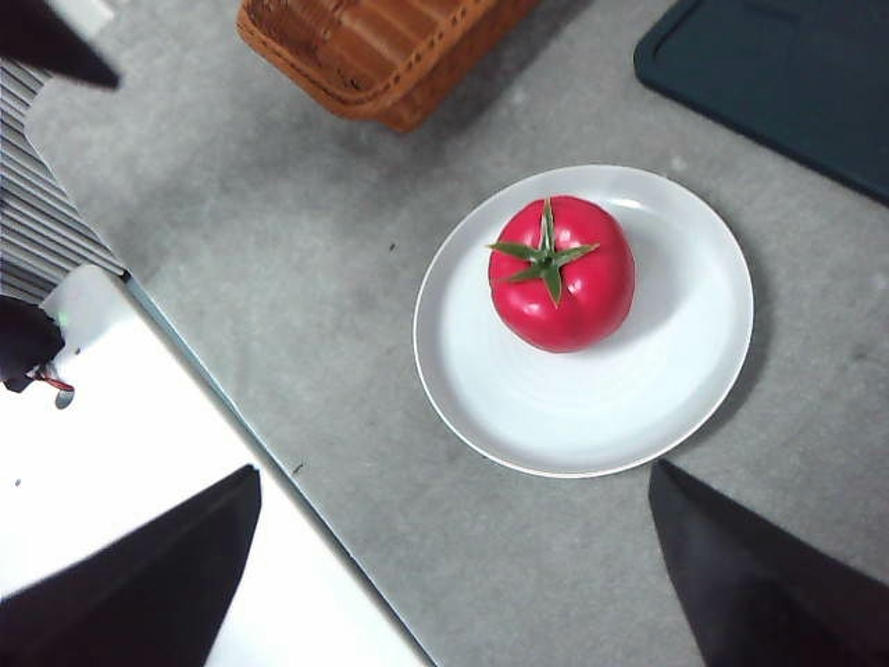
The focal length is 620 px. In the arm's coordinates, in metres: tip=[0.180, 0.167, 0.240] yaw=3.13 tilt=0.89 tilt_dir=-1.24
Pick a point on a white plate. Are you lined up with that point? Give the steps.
White plate: at (603, 409)
Going straight down, the gripper lands at: (624, 578)
Gap right in the picture ≈ 0.000 m
Gap up in the picture ≈ 0.084 m
Picture right, in the arm's axes = (cos(yaw), sin(yaw)) = (cos(3.13), sin(3.13)) = (-1.000, 0.012)
Picture up, in the arm's axes = (-sin(yaw), cos(yaw)) = (-0.012, -1.000)
Move = gap right × picture right + gap up × picture up = 0.000 × (-1.000, 0.012) + 0.084 × (-0.012, -1.000) = (-0.001, -0.084) m
Target = tip + move = (0.180, 0.167) + (-0.001, -0.084) = (0.179, 0.083) m
Distance to move = √((-0.001)² + (-0.084)²) = 0.084 m
Lined up (within 0.02 m)? 0.084 ≥ 0.02, so no
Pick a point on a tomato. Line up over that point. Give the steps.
Tomato: at (560, 267)
Going straight down, the gripper lands at: (624, 578)
Gap right in the picture ≈ -0.005 m
Gap up in the picture ≈ 0.135 m
Picture right, in the arm's axes = (cos(yaw), sin(yaw)) = (cos(3.13), sin(3.13)) = (-1.000, 0.012)
Picture up, in the arm's axes = (-sin(yaw), cos(yaw)) = (-0.012, -1.000)
Move = gap right × picture right + gap up × picture up = -0.005 × (-1.000, 0.012) + 0.135 × (-0.012, -1.000) = (0.003, -0.135) m
Target = tip + move = (0.180, 0.167) + (0.003, -0.135) = (0.183, 0.032) m
Distance to move = √(0.003² + (-0.135)²) = 0.135 m
Lined up before moving (within 0.02 m)? 0.135 ≥ 0.02, so no
